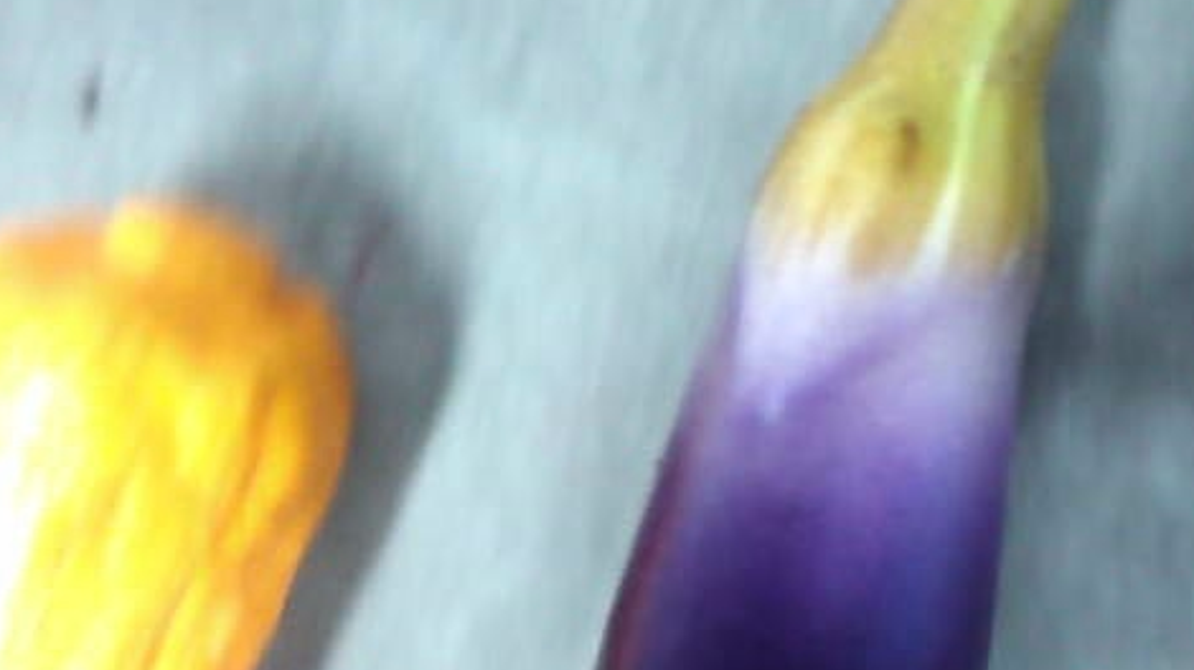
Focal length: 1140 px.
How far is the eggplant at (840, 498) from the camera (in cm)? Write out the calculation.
Actual span ≈ 3.2 cm
Edges: (656, 479), (1002, 516)
Apparent span = √((1002 − 656)² + (516 − 479)²) = 348 px
Depth = focal length × actual span / apparent span = 1140 × 3.2 / 348 = 10.5 cm
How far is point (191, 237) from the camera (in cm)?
12.5
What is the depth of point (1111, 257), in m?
0.13
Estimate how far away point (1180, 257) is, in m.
0.12
